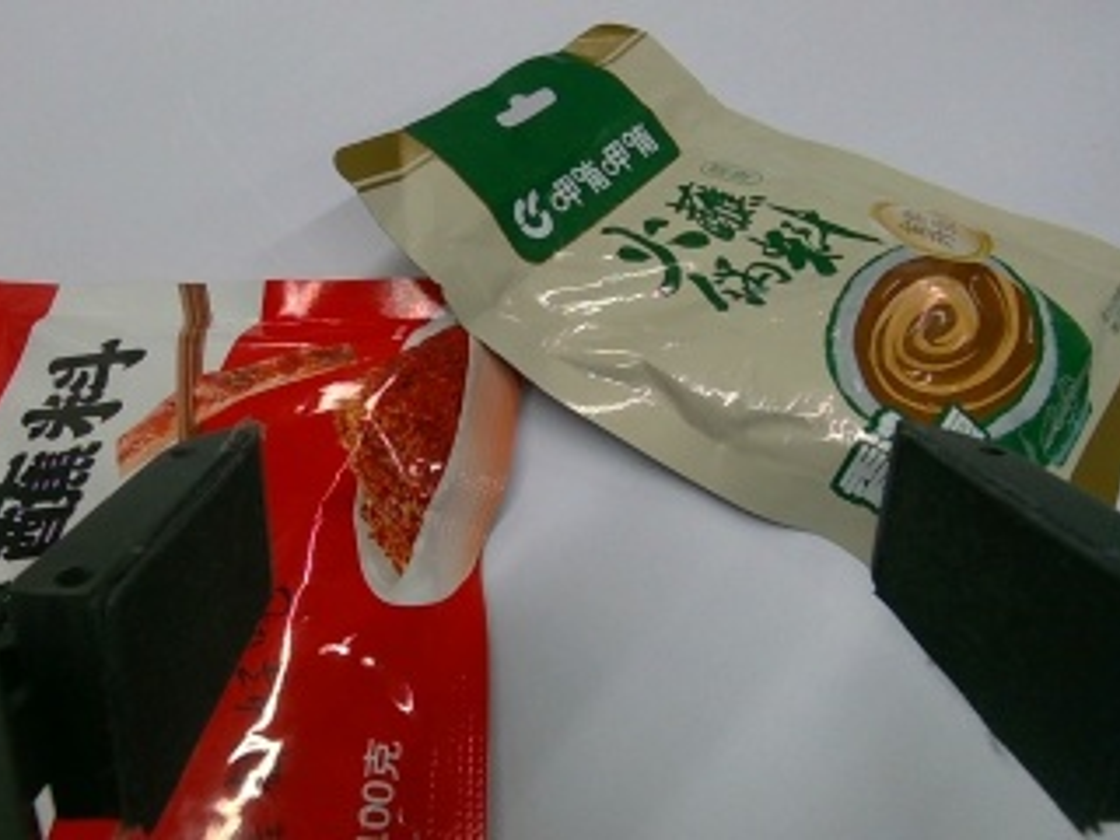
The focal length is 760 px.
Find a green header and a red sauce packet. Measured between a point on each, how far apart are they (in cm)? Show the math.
Green header: pixel (547, 159), depth: about 20.0 cm
Red sauce packet: pixel (12, 435), depth: about 16.6 cm
Offset across the image: about 14.1 cm
Depth offset = 20.0 - 16.6 = 3.4 cm
Distance = sqrt(offset across the image^2 + depth offset^2) = sqrt(14.1^2 + 3.4^2) = 14.5 cm
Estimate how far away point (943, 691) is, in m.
0.14
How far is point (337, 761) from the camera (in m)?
0.12
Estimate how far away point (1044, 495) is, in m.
0.07
